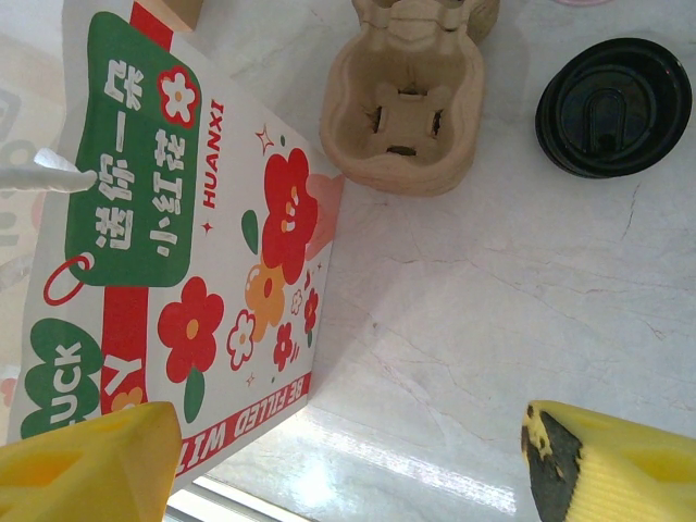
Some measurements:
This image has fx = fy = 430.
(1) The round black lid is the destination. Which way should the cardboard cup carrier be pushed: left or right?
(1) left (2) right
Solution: (2)
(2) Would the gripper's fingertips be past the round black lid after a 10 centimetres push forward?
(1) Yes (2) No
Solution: (2)
